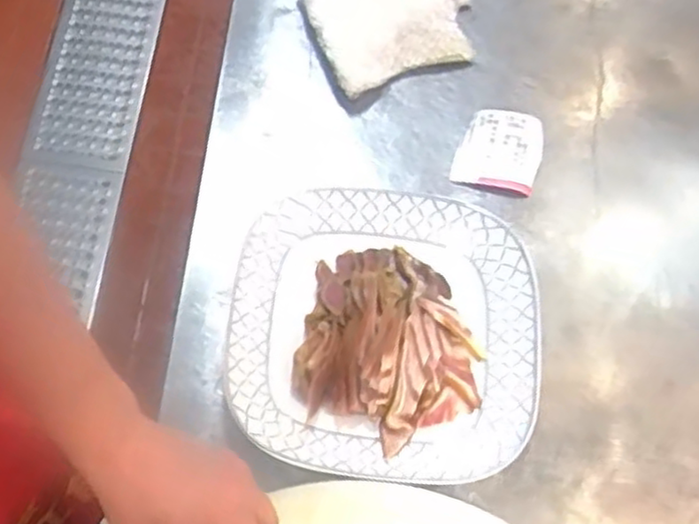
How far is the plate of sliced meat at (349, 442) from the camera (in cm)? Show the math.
Edges: (225, 337), (540, 337)
Actual span: about 26.3 cm
Span in pixels = 540 - 225 = 315 px
Focal length: about 700 px
Distance = focal length * actual span / span in pixels = 700 * 26.3 / 315 = 58.4 cm
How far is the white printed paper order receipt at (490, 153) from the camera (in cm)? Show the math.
Edges: (457, 148), (541, 163)
Actual span: about 8.2 cm
Span in pixels = sqrt((541 - 457)^2 + (163 - 148)^2) = 85 px
Distance = focal length * actual span / span in pixels = 700 * 8.2 / 85 = 67.5 cm
